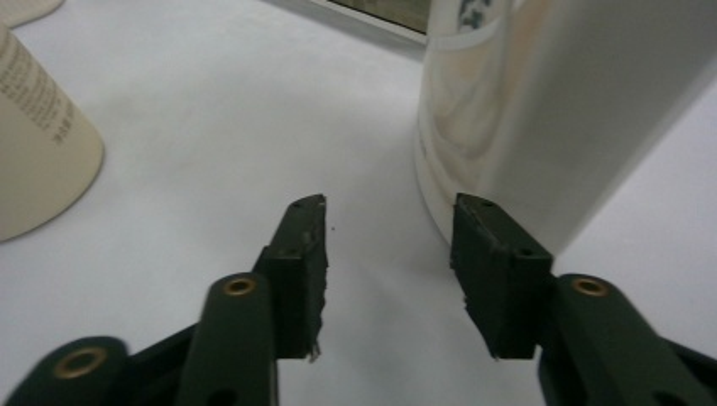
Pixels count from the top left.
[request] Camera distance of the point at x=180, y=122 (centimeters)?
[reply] Approximately 19.8 cm
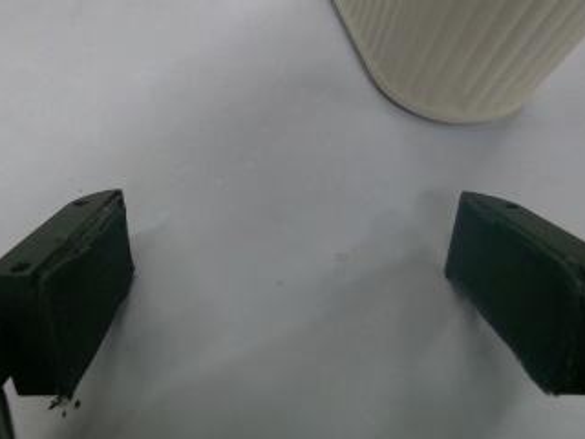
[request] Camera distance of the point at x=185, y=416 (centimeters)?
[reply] Approximately 8.8 cm
